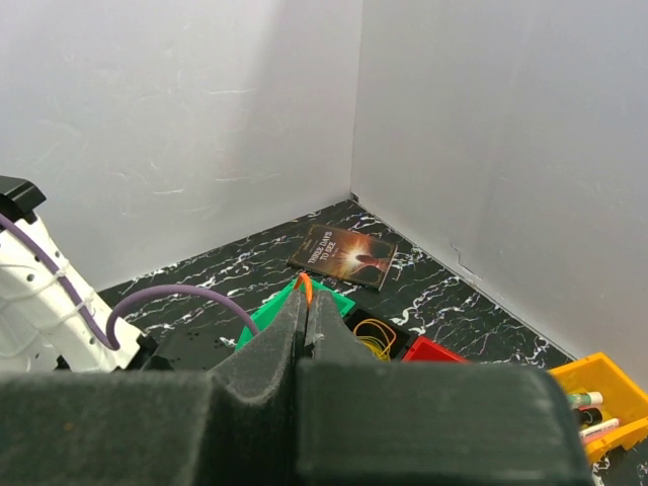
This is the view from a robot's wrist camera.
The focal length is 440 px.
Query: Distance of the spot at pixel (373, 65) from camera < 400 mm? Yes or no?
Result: no
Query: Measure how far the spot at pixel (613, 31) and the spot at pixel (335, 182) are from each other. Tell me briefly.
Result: Around 693 mm, point to point.
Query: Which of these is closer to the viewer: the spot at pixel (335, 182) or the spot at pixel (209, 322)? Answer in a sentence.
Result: Pretty sure it's the spot at pixel (209, 322).
